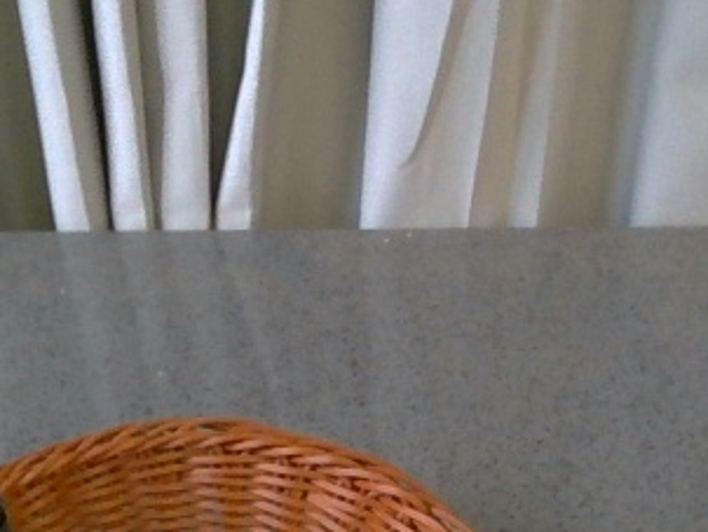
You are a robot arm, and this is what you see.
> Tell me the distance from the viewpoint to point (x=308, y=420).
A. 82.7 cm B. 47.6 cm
B
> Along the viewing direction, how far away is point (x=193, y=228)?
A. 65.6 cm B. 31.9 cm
A
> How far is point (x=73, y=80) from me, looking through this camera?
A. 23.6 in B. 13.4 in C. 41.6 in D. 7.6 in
A
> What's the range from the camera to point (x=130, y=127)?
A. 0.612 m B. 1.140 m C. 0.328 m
A
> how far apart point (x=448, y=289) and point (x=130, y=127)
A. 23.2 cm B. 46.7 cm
A
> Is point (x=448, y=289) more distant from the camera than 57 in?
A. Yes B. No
B
